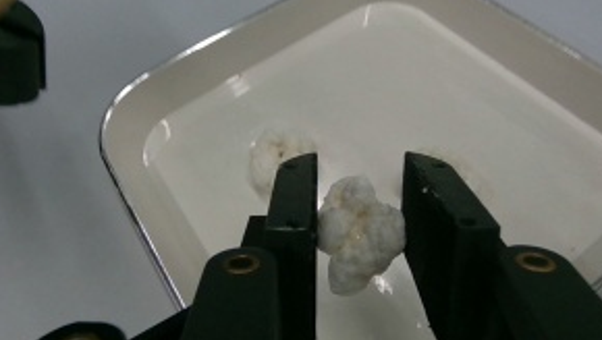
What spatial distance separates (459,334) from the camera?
7.4 cm

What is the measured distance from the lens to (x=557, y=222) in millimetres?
133

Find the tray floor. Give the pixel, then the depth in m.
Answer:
(507, 121), 0.157 m

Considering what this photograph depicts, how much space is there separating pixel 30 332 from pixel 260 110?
105 millimetres

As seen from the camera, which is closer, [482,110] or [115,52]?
[482,110]

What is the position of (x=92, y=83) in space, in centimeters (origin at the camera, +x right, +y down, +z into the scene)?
(-9.2, -3.8, 20.4)

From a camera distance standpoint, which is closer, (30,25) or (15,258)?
(30,25)

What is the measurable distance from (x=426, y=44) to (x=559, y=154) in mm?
70

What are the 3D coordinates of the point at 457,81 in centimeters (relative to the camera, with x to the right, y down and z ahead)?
(6.1, -3.4, 17.1)

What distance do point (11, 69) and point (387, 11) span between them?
148 millimetres

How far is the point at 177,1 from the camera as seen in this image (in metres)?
0.23

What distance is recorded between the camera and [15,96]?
11.2 centimetres

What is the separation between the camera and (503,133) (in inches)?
6.07

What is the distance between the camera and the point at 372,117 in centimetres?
16.7

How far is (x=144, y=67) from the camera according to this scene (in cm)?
20.5

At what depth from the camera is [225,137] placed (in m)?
0.17

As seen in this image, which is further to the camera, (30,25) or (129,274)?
(129,274)

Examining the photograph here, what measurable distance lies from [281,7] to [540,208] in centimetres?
12.5
